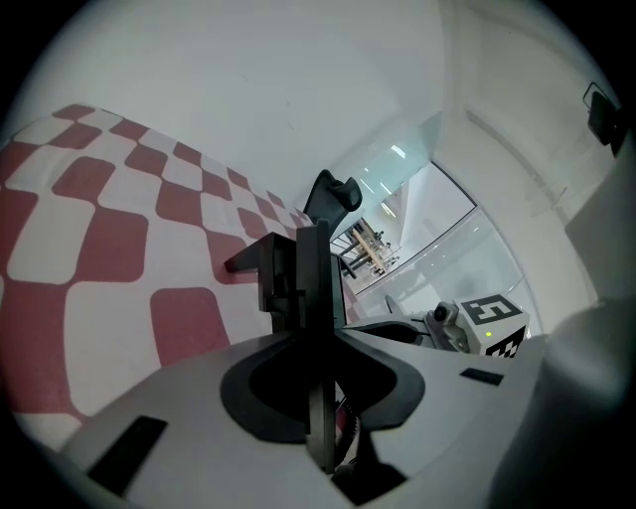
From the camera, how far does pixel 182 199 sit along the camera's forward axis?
166 millimetres

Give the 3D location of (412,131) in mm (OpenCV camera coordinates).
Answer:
(961, -1254, 1110)

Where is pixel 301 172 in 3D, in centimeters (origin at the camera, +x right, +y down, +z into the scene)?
(-12.7, -65.8, 109.5)

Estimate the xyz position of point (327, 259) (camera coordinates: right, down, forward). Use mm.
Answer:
(6, 3, 98)

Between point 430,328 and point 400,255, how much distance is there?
3.769 metres

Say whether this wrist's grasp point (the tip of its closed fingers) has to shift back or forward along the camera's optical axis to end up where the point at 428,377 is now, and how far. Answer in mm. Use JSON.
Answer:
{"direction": "back", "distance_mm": 73}

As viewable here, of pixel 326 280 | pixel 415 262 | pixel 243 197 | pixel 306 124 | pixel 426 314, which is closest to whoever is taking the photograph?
pixel 326 280

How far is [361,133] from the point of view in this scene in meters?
0.991

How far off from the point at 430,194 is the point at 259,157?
266.2 centimetres

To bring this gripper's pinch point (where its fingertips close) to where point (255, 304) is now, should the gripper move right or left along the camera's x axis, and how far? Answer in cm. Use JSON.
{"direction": "left", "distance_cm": 8.5}

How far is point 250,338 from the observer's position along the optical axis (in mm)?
142

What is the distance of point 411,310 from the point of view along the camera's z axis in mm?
1720

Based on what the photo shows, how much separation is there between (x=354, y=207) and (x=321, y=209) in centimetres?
29.9

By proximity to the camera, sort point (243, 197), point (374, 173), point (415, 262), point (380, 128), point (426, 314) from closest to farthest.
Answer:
point (426, 314) < point (243, 197) < point (380, 128) < point (374, 173) < point (415, 262)

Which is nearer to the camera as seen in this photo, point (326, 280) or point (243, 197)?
point (326, 280)

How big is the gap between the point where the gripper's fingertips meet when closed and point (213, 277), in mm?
135

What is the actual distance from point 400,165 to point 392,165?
0.559ft

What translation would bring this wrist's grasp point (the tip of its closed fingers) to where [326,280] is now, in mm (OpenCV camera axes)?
(-2, -37, -15)

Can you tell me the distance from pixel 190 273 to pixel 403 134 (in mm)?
1844

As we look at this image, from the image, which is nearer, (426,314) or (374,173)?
(426,314)

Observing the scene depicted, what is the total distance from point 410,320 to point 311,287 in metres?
0.135

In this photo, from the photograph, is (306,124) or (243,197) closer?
(243,197)

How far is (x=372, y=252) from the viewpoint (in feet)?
8.837

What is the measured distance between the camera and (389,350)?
66 mm

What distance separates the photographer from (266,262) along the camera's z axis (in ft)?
0.422

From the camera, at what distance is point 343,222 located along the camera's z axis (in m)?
2.053

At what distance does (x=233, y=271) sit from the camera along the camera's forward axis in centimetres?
16.5
